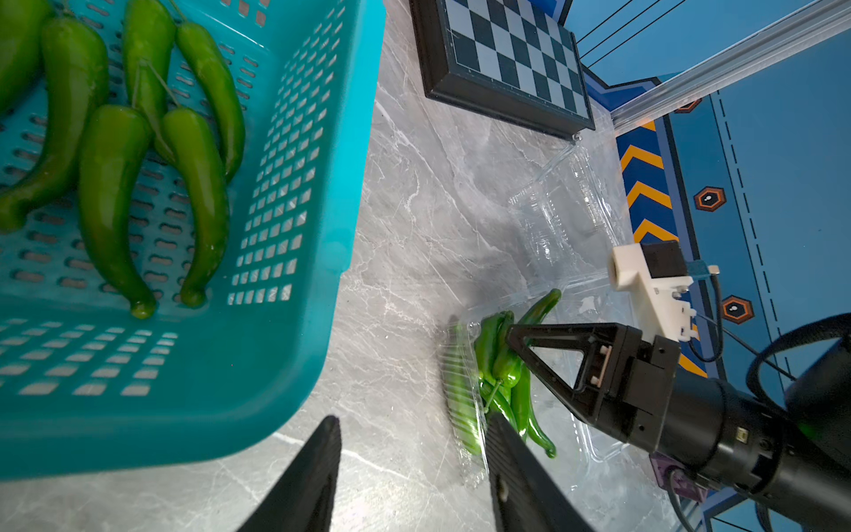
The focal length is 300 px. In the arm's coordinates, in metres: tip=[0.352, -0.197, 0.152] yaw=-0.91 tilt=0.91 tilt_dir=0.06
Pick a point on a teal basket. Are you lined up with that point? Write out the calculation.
Teal basket: at (140, 390)
Where the gripper would land if lowered straight down: (300, 384)
Offset right in the picture ≈ -0.073 m
Offset up in the picture ≈ 0.012 m, ignoring height (the point only appears below the landing spot because of the viewpoint)
Picture right, in the arm's axes = (cos(yaw), sin(yaw)) = (cos(-0.91), sin(-0.91)) = (0.614, -0.790)
Picture up, in the arm's axes = (-sin(yaw), cos(yaw)) = (0.790, 0.614)
Move = offset right × picture right + offset up × picture up = -0.073 × (0.614, -0.790) + 0.012 × (0.790, 0.614) = (-0.035, 0.065) m
New position = tip + move = (0.352, -0.197) + (-0.035, 0.065) = (0.317, -0.132) m
Distance to move = √((-0.035)² + 0.065²) = 0.074 m
Lined up (within 0.02 m)? 0.074 ≥ 0.02, so no
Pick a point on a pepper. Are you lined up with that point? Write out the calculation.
Pepper: at (119, 134)
Where the gripper would land if lowered straight down: (300, 384)
Offset right in the picture ≈ -0.105 m
Offset up in the picture ≈ 0.119 m
Picture right, in the arm's axes = (cos(yaw), sin(yaw)) = (cos(-0.91), sin(-0.91)) = (0.614, -0.790)
Picture up, in the arm's axes = (-sin(yaw), cos(yaw)) = (0.790, 0.614)
Move = offset right × picture right + offset up × picture up = -0.105 × (0.614, -0.790) + 0.119 × (0.790, 0.614) = (0.030, 0.156) m
New position = tip + move = (0.352, -0.197) + (0.030, 0.156) = (0.382, -0.041) m
Distance to move = √(0.030² + 0.156²) = 0.159 m
Lined up (within 0.02 m)? 0.159 ≥ 0.02, so no
